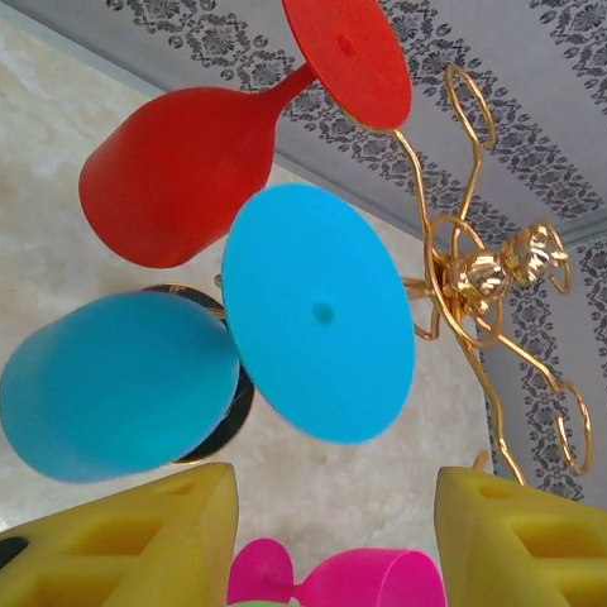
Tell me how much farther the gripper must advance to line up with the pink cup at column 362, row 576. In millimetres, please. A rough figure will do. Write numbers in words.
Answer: one hundred fifty-four millimetres
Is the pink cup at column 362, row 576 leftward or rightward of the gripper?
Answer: right
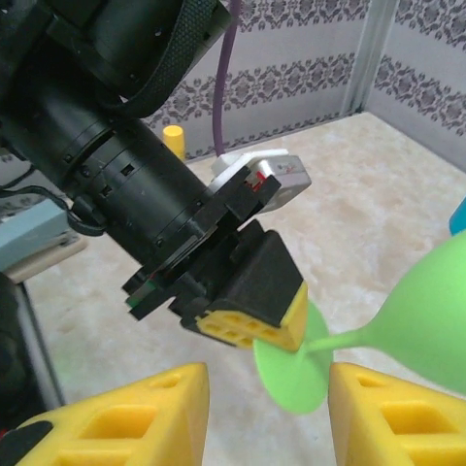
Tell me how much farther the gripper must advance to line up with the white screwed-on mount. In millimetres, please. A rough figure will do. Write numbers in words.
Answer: one hundred seventy-three millimetres
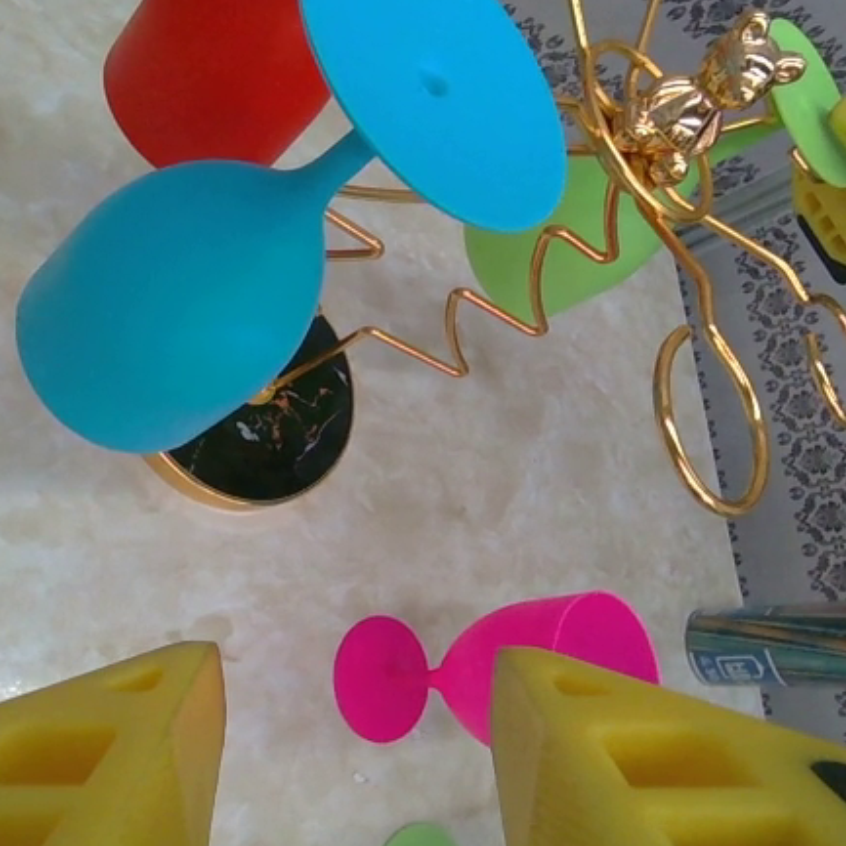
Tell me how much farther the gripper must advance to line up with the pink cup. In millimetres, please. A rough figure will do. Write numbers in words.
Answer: two hundred eighty-five millimetres
